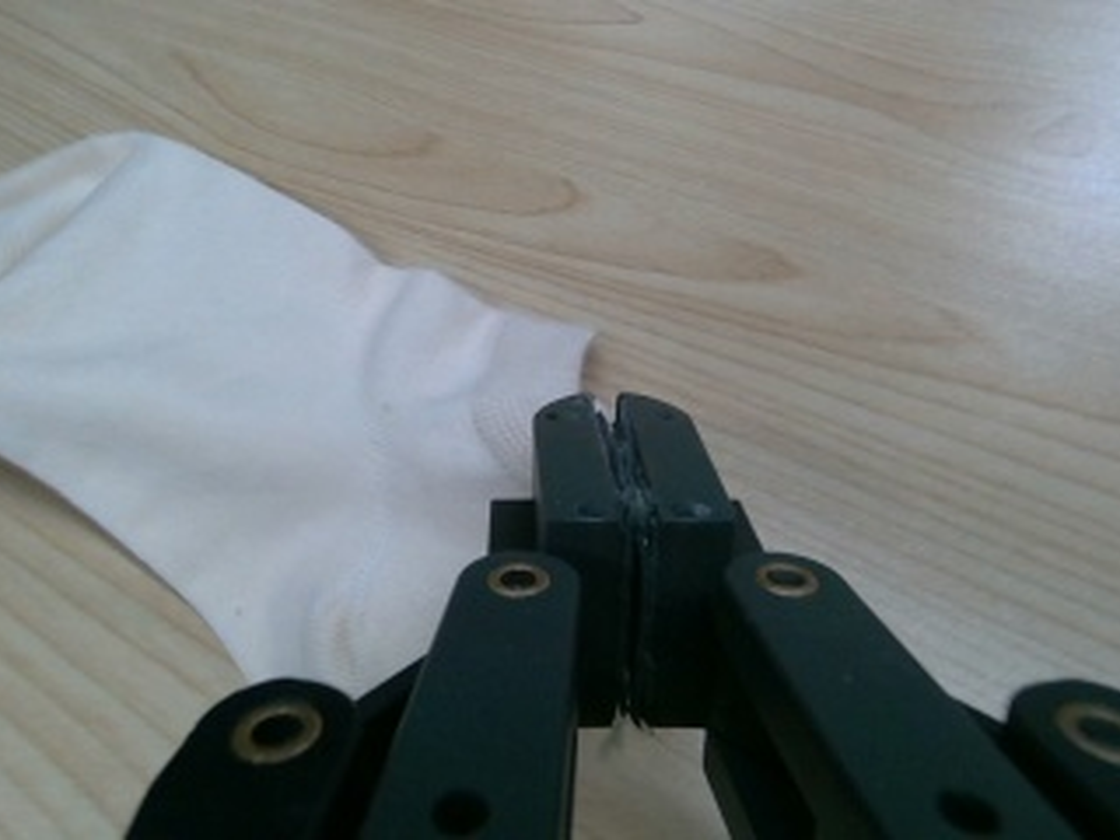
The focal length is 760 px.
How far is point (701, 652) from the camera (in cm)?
7.9
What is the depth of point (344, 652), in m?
0.106
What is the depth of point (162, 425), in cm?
13.6
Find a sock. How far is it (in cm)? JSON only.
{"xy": [264, 393], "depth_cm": 13.7}
